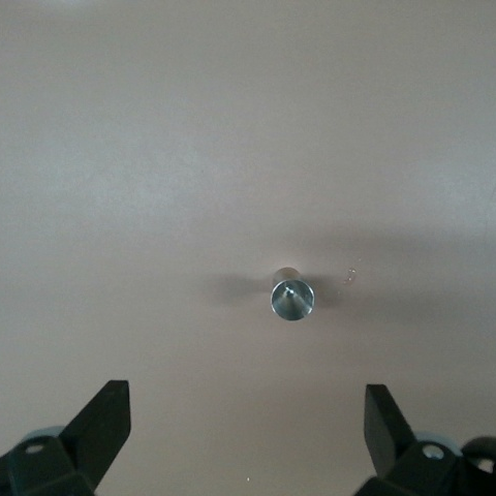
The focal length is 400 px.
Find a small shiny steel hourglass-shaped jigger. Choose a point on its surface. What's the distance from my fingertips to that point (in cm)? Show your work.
Where the fingertips would meet: at (247, 404), depth ≈ 16.4 cm
Small shiny steel hourglass-shaped jigger: at (290, 296), depth ≈ 44.9 cm
Forward = object depth - fingertip depth = 44.9 - 16.4 = 28.5 cm
Right of the fingertips ≈ 3.0 cm
Down from the fingertips ≈ -1.4 cm
Total distance = sqrt(forward^2 + right^2 + down^2) = sqrt(28.5^2 + 3.0^2 + (-1.4)^2) = 28.7 cm
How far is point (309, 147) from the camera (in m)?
0.544
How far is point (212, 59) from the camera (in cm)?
52.9
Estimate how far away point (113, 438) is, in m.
0.139
